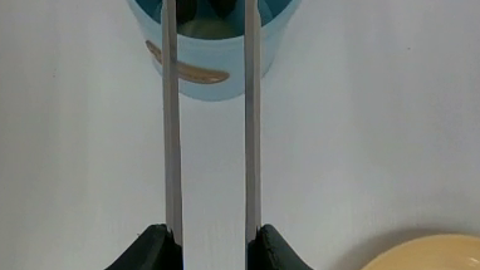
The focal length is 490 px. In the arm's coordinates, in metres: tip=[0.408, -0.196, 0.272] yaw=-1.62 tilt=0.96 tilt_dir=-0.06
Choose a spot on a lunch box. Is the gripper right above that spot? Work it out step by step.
Lunch box: pixel (268, 29)
Spot straight below the gripper: (209, 226)
Offset right in the picture ~ 0.032 m
Offset up in the picture ~ 0.107 m
Picture right, in the arm's axes = (cos(yaw), sin(yaw)) = (cos(-1.62), sin(-1.62)) = (-0.049, -0.999)
Picture up, in the arm's axes = (-sin(yaw), cos(yaw)) = (0.999, -0.049)
Move = offset right * picture right + offset up * picture up = 0.032 * (-0.049, -0.999) + 0.107 * (0.999, -0.049) = (0.105, -0.037) m
Goal = tip + move = (0.408, -0.196) + (0.105, -0.037) = (0.513, -0.233) m
Distance to move = sqrt(0.105**2 + (-0.037)**2) = 0.111 m
Lined up (within 0.02 m)? 0.111 >= 0.02, so no
